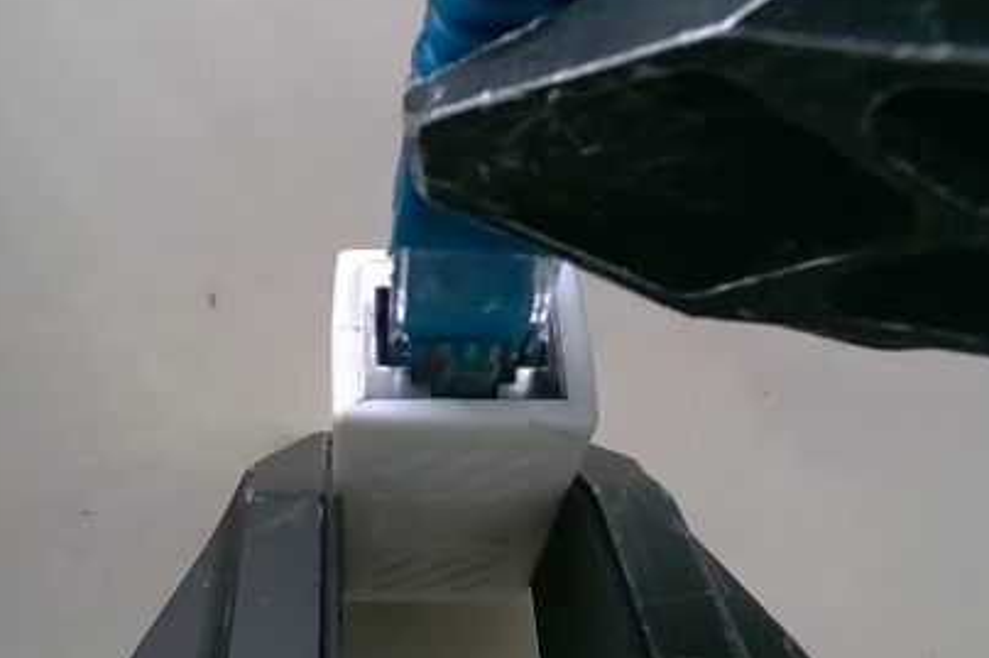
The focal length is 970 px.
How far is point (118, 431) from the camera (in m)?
0.108
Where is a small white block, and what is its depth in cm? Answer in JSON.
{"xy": [454, 485], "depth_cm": 8.1}
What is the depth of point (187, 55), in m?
0.132
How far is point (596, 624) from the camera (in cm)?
7.4
